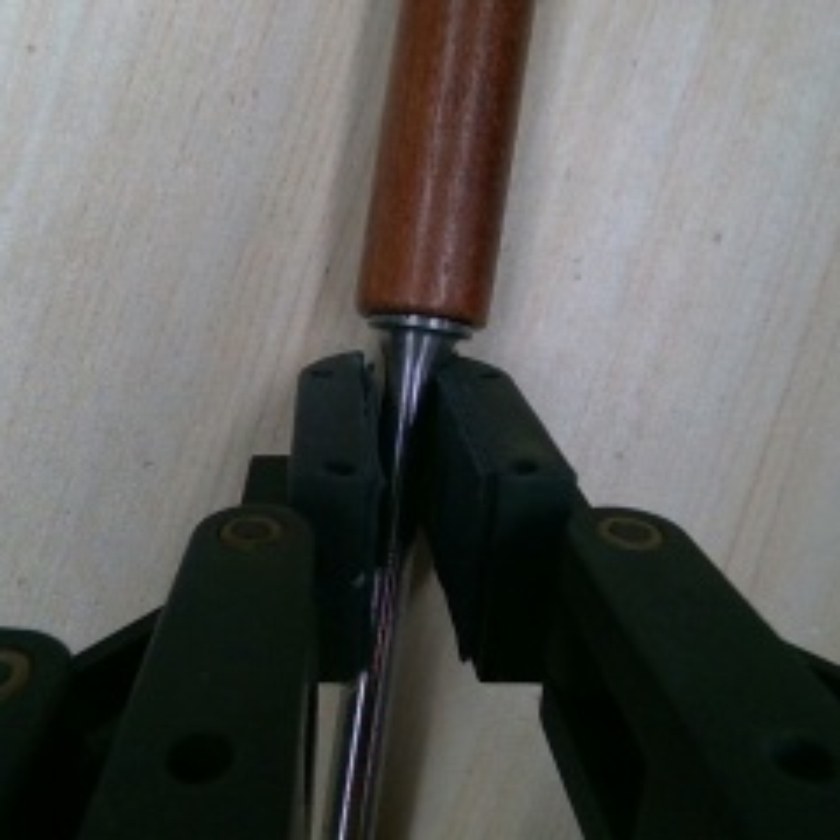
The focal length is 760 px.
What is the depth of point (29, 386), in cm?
10.9
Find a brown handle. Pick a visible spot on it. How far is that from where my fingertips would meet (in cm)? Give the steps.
Where the fingertips would meet: pixel (415, 463), depth ≈ 11.2 cm
Brown handle: pixel (446, 141), depth ≈ 8.6 cm
Ahead = object depth - fingertip depth = 8.6 - 11.2 = -2.6 cm
Right of the fingertips ≈ 0.1 cm
Down from the fingertips ≈ -3.8 cm
Total distance = sqrt(ahead^2 + right^2 + down^2) = sqrt((-2.6)^2 + 0.1^2 + (-3.8)^2) = 4.6 cm
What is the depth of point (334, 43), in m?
0.109
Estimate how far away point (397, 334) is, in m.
0.093
